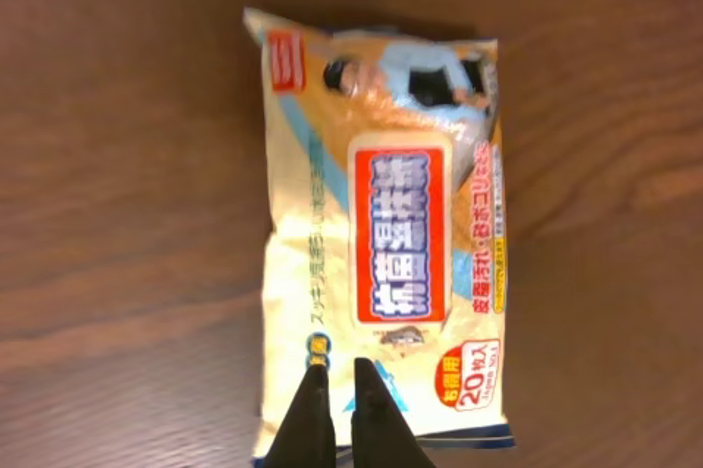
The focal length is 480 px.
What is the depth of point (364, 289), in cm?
22.3
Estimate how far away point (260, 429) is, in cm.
24.7
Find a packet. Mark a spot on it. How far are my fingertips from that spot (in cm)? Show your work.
Where the fingertips would meet: at (327, 403), depth ≈ 9.5 cm
Packet: at (383, 291), depth ≈ 22.4 cm
Ahead = object depth - fingertip depth = 22.4 - 9.5 = 12.9 cm
Right of the fingertips ≈ 2.6 cm
Down from the fingertips ≈ -0.5 cm
Total distance = √(ahead² + right² + down²) = √(12.9² + 2.6² + (-0.5)²) = 13.2 cm
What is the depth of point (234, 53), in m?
0.25
